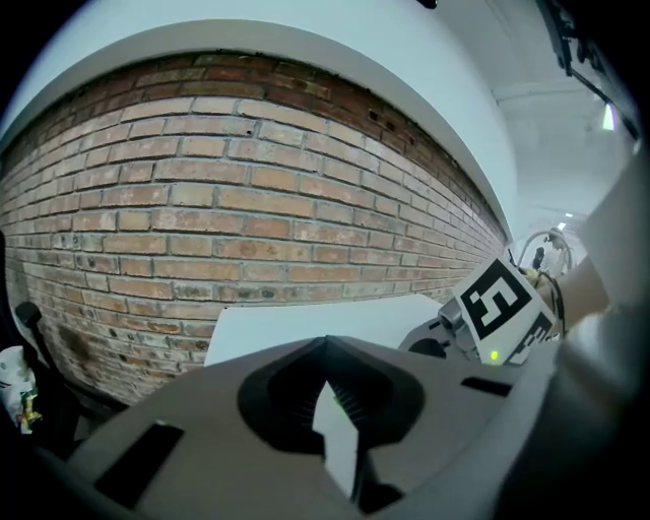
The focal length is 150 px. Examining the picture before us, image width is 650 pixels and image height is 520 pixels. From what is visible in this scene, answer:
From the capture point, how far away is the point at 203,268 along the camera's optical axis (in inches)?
12.51

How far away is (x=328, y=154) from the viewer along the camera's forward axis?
0.363 meters

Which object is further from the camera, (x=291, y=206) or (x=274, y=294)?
(x=274, y=294)

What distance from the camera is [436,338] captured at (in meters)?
0.142

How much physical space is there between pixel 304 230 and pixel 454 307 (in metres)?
0.349

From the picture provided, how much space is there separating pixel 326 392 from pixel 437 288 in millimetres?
863

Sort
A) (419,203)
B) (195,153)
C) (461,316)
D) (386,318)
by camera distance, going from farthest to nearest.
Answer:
(419,203) → (386,318) → (195,153) → (461,316)

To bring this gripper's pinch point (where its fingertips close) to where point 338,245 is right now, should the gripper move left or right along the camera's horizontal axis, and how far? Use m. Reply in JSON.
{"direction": "right", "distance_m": 0.036}

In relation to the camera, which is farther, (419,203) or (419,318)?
(419,203)

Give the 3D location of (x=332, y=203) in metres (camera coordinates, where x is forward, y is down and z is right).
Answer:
(0.404, -0.160, 0.025)

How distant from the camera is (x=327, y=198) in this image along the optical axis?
15.54 inches

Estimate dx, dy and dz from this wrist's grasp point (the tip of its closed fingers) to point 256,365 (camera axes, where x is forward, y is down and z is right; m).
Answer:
(-0.049, -0.005, -0.040)

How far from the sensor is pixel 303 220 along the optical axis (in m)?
0.386

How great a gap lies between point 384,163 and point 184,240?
609 mm

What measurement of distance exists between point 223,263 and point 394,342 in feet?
1.500

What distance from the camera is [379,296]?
565 mm

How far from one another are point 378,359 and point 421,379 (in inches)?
0.90

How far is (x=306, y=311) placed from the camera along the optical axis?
1.380ft

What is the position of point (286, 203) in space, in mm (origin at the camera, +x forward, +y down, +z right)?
(359, -144, -90)

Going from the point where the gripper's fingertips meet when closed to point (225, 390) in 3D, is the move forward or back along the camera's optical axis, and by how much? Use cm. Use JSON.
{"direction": "back", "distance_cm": 7.1}

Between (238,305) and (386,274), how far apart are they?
0.502 m

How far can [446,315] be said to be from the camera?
0.407 feet

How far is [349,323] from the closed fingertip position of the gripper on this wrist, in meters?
0.313

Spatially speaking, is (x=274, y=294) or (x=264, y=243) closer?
(x=264, y=243)

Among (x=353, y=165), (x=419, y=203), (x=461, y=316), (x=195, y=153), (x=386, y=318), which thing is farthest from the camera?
(x=419, y=203)

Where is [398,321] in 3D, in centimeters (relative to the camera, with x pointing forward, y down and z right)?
(42.7, 18.3, 23.1)

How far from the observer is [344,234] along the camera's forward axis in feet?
1.450
